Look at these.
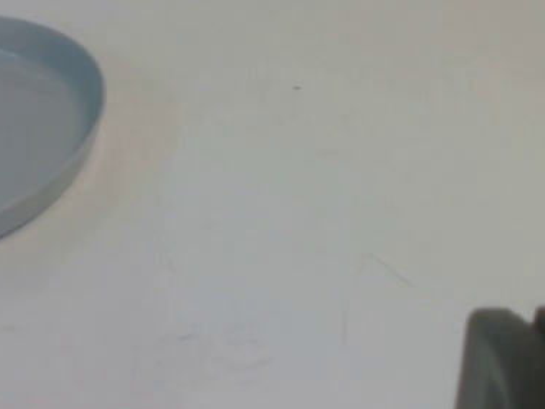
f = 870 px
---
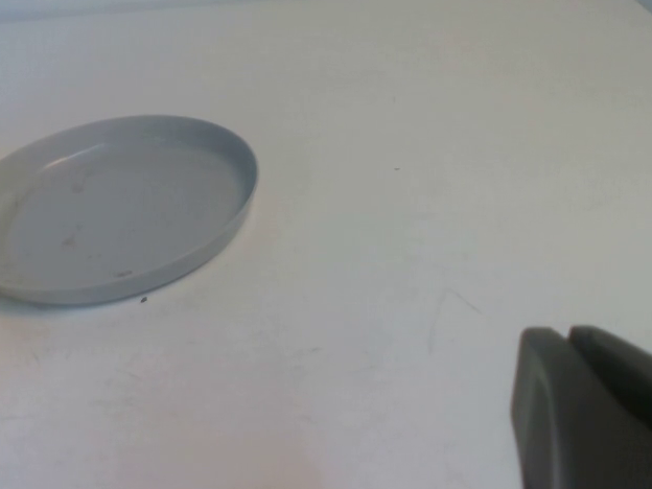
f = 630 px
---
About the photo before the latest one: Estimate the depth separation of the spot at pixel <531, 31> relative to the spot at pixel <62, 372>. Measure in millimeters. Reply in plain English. It's 191 millimeters deeper.
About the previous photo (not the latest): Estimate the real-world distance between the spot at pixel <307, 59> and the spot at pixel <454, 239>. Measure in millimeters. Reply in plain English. approx 147 millimeters
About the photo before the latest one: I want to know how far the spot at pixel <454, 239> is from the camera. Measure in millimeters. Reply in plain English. Approximately 358 millimeters.
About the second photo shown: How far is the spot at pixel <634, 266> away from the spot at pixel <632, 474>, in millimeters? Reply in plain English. Just about 318 millimeters.
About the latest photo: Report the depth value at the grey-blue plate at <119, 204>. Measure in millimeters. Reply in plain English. Roughly 417 millimeters from the viewpoint.
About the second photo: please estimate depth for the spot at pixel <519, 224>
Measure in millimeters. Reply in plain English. Depth: 388 millimeters.
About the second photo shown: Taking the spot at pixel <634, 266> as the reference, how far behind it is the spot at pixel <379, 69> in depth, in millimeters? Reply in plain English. 209 millimeters behind.
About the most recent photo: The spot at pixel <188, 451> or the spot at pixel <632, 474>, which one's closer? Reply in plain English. The spot at pixel <632, 474> is nearer.
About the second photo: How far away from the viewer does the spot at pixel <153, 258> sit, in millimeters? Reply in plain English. Looks like 371 millimeters.
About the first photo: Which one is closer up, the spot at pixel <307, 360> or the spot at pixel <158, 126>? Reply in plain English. The closer one is the spot at pixel <307, 360>.
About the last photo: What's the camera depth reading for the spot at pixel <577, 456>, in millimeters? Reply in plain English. 74 millimeters, roughly.
